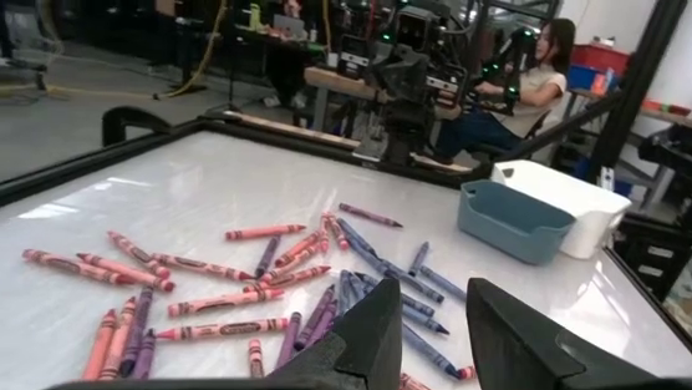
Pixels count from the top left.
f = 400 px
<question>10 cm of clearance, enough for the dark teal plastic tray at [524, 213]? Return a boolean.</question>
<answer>false</answer>
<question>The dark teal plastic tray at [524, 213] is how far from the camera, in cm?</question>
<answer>The dark teal plastic tray at [524, 213] sits 62 cm from the camera.</answer>
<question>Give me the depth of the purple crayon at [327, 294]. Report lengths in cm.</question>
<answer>From where the picture was taken, the purple crayon at [327, 294] is about 37 cm away.</answer>
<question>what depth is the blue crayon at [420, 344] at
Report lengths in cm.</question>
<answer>The blue crayon at [420, 344] lies at roughly 34 cm from the camera.</answer>
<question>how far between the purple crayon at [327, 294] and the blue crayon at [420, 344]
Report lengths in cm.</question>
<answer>Between the purple crayon at [327, 294] and the blue crayon at [420, 344], the distance is 9 cm.</answer>
